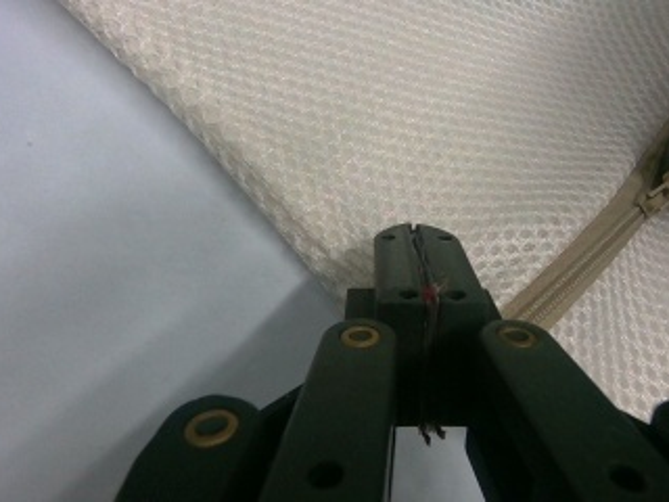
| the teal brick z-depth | teal brick not visible |
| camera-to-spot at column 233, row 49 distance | 12.3 cm |
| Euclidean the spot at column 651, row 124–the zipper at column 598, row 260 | 5.5 cm |
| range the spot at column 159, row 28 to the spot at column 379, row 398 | 11.1 cm |
